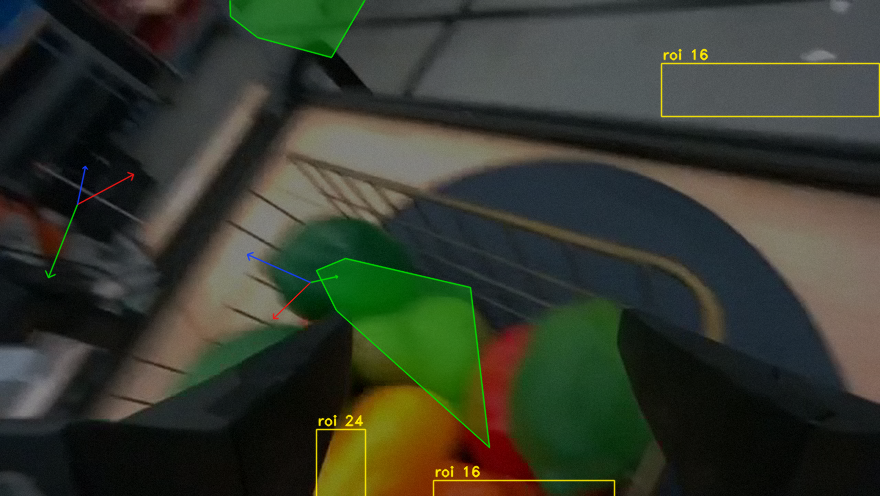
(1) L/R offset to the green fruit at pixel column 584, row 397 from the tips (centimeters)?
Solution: right 3.6 centimetres
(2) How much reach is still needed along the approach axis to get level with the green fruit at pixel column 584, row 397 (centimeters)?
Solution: 2.1 centimetres
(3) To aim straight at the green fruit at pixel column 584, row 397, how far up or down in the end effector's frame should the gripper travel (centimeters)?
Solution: down 3.9 centimetres
